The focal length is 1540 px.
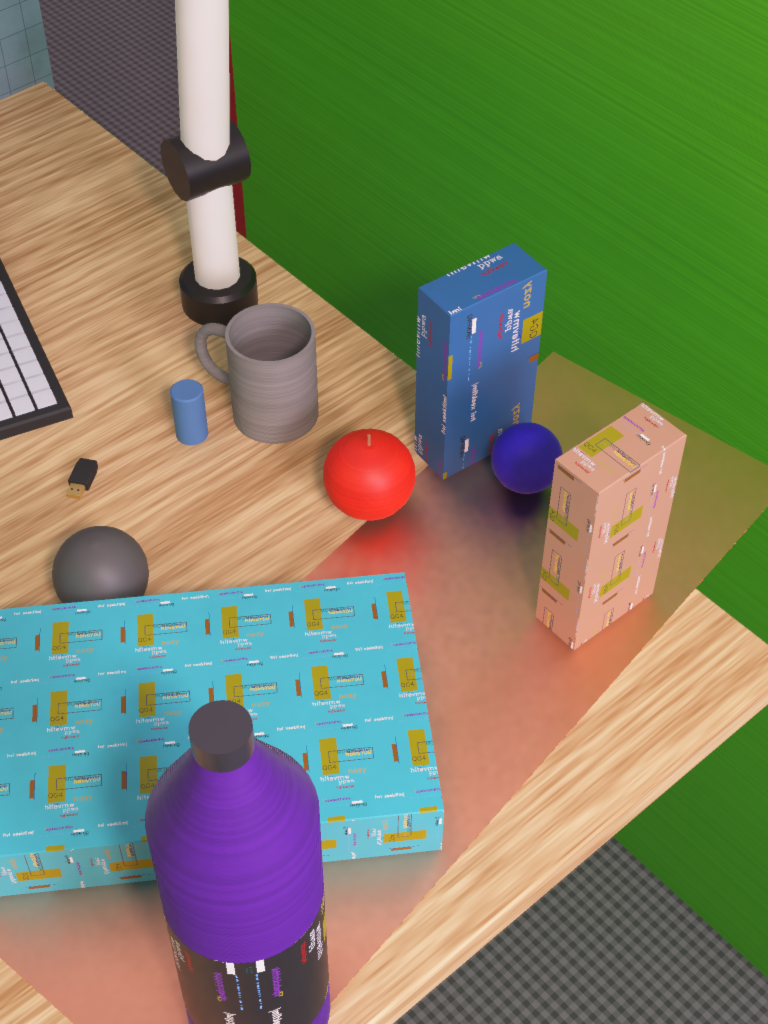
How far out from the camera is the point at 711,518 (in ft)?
3.99

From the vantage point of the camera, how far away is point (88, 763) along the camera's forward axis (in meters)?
1.00

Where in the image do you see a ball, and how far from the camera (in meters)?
[99,566], 1.098 meters

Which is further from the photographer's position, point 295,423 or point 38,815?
point 295,423

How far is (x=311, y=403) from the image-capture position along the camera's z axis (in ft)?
4.13

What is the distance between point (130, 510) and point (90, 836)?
1.067 ft

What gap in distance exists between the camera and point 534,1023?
6.210 ft

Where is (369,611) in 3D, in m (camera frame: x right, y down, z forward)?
(-0.010, 0.070, 1.088)

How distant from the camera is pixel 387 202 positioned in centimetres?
170.6

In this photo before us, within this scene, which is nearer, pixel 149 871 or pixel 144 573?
pixel 149 871

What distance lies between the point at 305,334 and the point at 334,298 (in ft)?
2.19

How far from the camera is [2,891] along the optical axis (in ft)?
3.26

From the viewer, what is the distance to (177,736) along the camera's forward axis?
101.9cm

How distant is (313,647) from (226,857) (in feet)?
1.11

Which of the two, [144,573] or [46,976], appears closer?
[46,976]

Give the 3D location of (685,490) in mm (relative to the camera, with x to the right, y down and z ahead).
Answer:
(242, -17, 1235)

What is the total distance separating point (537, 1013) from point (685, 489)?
0.92m

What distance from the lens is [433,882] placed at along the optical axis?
3.300 ft
